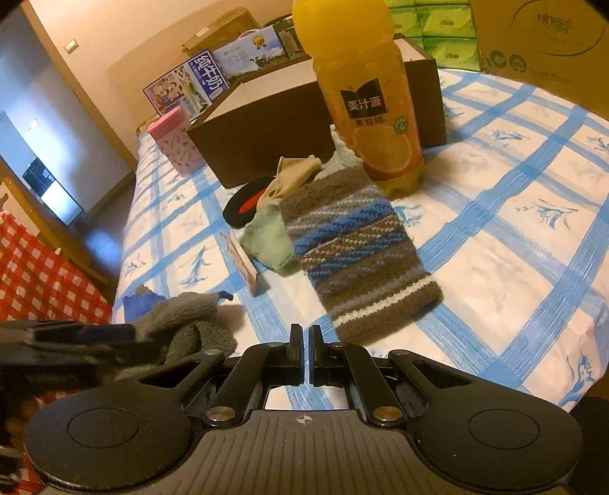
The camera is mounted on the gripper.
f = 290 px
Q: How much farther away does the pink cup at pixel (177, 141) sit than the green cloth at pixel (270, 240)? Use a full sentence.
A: The depth gap between the green cloth at pixel (270, 240) and the farther pink cup at pixel (177, 141) is 0.218 m.
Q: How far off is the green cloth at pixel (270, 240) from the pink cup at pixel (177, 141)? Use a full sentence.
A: The straight-line distance between the pink cup at pixel (177, 141) and the green cloth at pixel (270, 240) is 0.383 m.
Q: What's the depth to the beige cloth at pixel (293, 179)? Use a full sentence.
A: As far as I can tell, the beige cloth at pixel (293, 179) is 0.323 m from the camera.
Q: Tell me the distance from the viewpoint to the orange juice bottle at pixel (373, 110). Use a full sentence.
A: In camera coordinates, the orange juice bottle at pixel (373, 110) has a depth of 0.221 m.
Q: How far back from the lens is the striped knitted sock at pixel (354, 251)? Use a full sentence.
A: The z-distance from the camera to the striped knitted sock at pixel (354, 251) is 0.229 m.
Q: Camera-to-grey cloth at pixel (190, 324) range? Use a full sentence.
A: From the lens, the grey cloth at pixel (190, 324) is about 0.239 m away.
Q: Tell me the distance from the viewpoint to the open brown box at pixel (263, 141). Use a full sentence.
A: The estimated depth of the open brown box at pixel (263, 141) from the camera is 0.355 m.
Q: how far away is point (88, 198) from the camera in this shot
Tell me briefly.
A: Point (88, 198) appears at a camera distance of 2.413 m.
